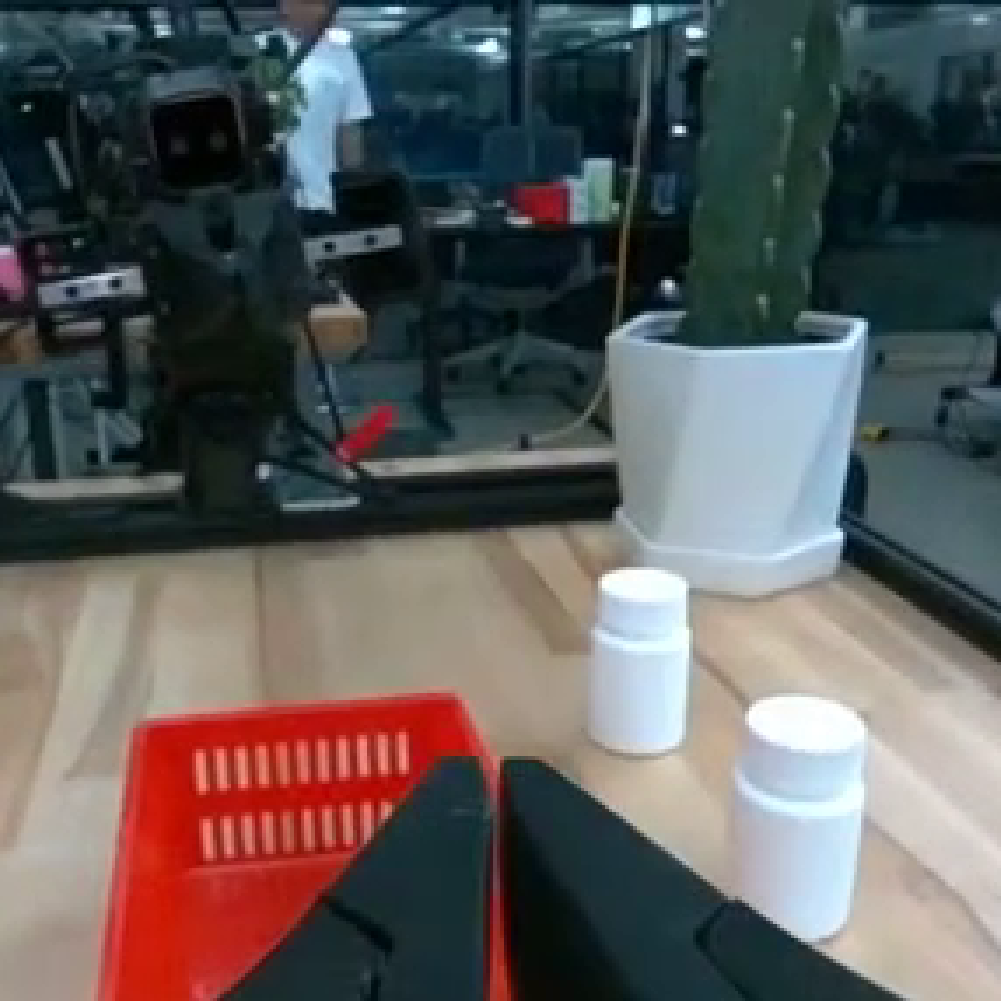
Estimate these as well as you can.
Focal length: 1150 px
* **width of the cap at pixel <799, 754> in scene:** 0.035 metres
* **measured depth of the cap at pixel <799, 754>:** 0.339 metres
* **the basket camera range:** 0.399 metres
